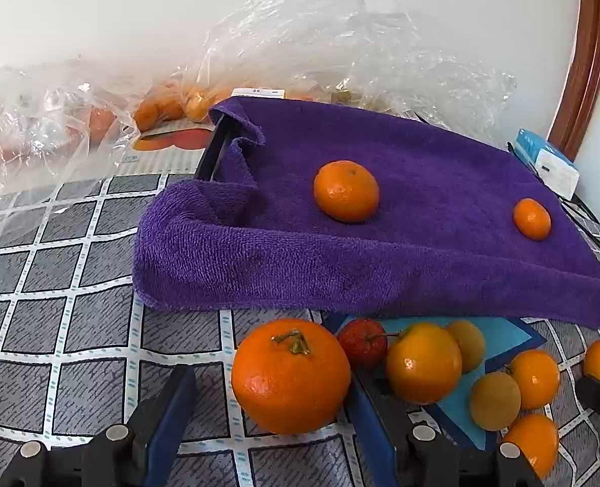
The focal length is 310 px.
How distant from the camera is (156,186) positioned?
19.7cm

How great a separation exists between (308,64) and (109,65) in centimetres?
26.5

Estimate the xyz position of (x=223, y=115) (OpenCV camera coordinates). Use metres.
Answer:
(-0.059, -0.107, 0.236)

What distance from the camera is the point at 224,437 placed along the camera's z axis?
0.10m

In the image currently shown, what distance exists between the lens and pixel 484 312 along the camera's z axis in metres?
0.15

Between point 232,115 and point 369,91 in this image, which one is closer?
point 232,115

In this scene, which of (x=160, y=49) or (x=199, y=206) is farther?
(x=160, y=49)

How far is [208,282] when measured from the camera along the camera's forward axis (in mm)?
131

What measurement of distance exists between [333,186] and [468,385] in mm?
130

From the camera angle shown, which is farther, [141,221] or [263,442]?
[141,221]

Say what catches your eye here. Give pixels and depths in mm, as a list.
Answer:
- large stemmed orange (291, 377): 89 mm

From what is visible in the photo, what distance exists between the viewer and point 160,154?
254mm

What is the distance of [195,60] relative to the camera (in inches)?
11.91

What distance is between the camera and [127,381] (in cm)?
10.0

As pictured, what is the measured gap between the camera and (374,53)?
0.34 metres

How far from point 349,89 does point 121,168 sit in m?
0.27

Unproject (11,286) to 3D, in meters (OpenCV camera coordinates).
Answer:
(-0.167, 0.017, 0.123)

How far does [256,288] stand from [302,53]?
323mm
